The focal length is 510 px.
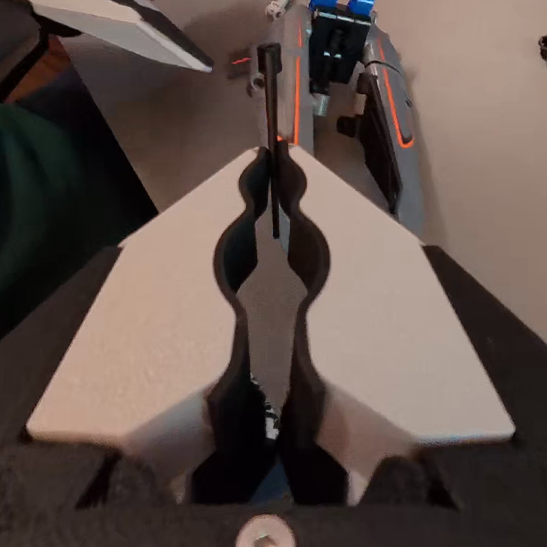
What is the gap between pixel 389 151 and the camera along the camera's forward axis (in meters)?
0.180

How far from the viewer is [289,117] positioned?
0.596 ft

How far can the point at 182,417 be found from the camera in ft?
0.229

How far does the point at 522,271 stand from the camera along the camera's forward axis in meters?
0.186

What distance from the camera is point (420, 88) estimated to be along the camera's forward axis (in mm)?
215

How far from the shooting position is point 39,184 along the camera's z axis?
0.998 feet

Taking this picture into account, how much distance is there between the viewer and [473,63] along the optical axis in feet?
0.668

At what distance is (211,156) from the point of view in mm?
279
